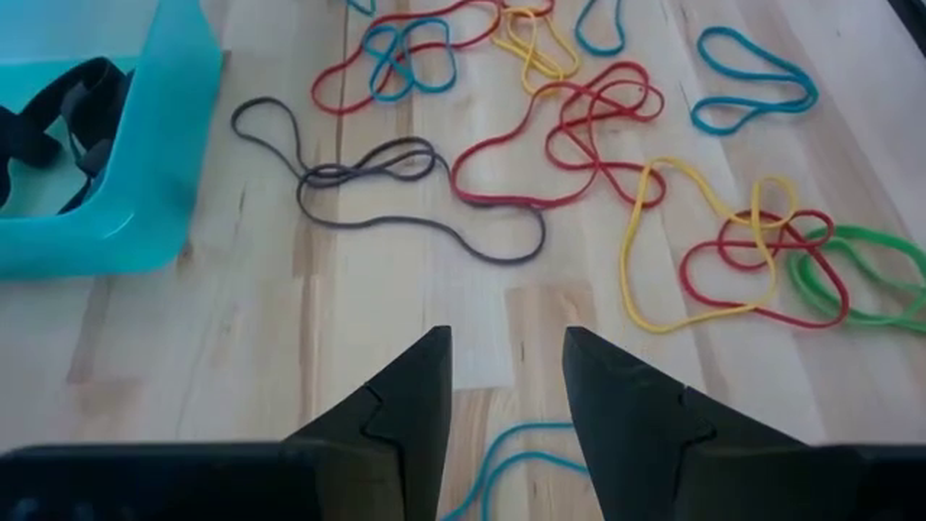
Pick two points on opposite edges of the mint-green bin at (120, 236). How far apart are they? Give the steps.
True span ≈ 16.4 cm
Edge pixels: (58, 276), (220, 58)
Span in the image = √((220 - 58)² + (276 - 58)²) = 272 px
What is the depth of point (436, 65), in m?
0.30
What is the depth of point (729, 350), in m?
0.22
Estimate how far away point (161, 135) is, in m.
0.24
